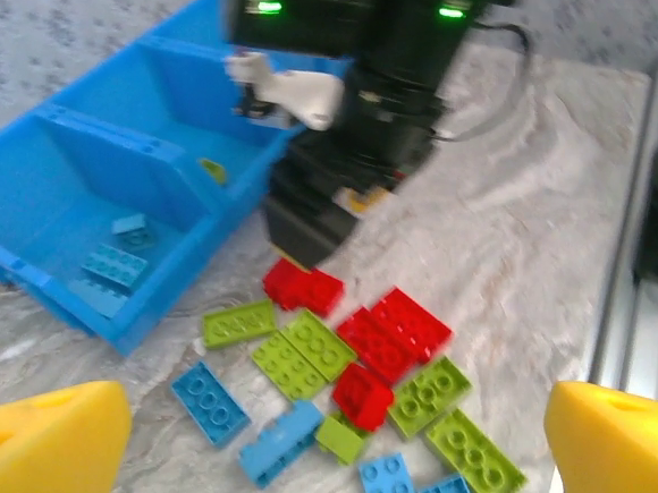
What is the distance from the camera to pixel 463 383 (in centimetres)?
33.8

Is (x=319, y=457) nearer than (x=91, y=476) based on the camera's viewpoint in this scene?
No

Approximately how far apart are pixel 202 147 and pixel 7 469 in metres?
0.54

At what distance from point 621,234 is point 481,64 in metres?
0.33

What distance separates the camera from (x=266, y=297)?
1.384 ft

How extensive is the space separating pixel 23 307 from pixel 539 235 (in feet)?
1.70

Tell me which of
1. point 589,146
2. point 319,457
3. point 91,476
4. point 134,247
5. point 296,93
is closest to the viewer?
point 91,476

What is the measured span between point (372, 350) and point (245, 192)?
19.9 cm

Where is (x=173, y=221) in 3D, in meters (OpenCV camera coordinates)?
(-0.166, -0.027, 0.472)

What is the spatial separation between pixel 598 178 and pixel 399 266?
9.73 inches

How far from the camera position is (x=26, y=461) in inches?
2.57

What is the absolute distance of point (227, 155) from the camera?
552 mm

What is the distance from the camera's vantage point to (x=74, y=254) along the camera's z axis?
18.63 inches

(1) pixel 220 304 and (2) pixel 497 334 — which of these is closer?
(2) pixel 497 334

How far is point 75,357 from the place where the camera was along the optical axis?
1.319 ft

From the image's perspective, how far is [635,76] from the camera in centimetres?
58.3

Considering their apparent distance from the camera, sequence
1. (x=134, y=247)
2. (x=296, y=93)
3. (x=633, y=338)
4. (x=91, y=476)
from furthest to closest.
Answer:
(x=134, y=247) > (x=633, y=338) > (x=296, y=93) > (x=91, y=476)

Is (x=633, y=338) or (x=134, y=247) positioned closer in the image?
(x=633, y=338)

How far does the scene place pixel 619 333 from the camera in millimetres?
371

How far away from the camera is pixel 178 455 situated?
0.34 m

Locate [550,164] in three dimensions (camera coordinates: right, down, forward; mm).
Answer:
(249, -92, 496)

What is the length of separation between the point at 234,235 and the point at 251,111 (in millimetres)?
198

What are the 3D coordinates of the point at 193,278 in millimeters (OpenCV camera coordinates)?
(-127, 30, 418)
